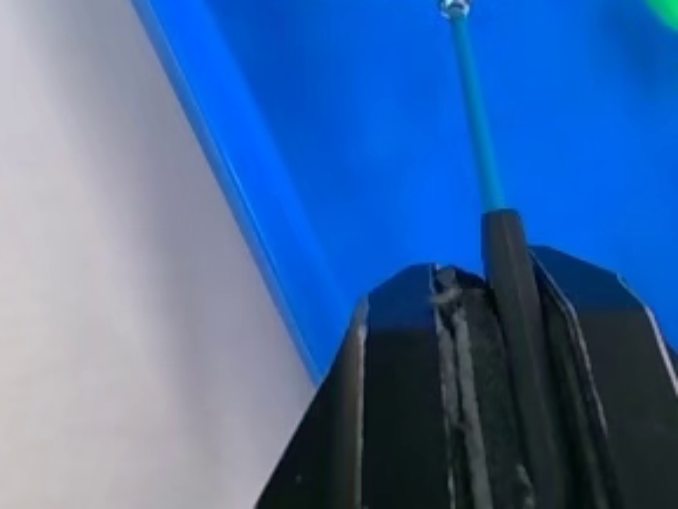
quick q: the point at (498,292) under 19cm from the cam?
Yes.

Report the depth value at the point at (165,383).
About 22.6cm.

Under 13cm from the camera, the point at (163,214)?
No.

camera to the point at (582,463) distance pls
About 6.3cm.

